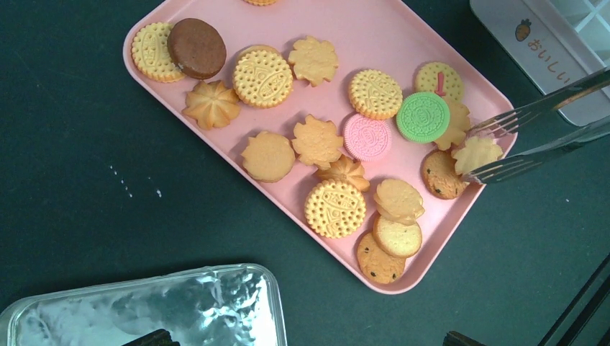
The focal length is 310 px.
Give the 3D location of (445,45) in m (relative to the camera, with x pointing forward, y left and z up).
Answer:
(0.292, -0.130, 0.122)

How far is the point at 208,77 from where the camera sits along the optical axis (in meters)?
0.247

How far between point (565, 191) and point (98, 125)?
1.387 ft

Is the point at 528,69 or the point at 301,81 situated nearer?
the point at 301,81

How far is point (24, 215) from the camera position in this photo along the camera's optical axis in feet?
0.733

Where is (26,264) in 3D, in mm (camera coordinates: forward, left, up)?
(219, 198, -63)

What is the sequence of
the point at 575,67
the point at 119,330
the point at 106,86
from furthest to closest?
the point at 575,67
the point at 106,86
the point at 119,330

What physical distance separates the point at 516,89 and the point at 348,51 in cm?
17.8

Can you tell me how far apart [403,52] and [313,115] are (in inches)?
4.32

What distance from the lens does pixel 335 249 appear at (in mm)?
253

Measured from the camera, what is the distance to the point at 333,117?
0.891 ft

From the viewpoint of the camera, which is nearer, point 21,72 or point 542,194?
point 21,72

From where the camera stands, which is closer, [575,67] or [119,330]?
[119,330]

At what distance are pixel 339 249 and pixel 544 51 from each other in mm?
265

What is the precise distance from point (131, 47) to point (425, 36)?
258 mm

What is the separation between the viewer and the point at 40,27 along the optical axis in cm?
24.6

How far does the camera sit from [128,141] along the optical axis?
24.3 centimetres

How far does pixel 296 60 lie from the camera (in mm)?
261

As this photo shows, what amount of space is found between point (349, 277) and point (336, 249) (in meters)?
0.026

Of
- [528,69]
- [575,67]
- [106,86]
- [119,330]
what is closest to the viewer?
[119,330]

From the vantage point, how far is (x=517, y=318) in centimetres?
27.3

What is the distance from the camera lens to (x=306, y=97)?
270 mm

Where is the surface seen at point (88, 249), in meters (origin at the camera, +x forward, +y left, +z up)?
(0.227, 0.161, -0.054)
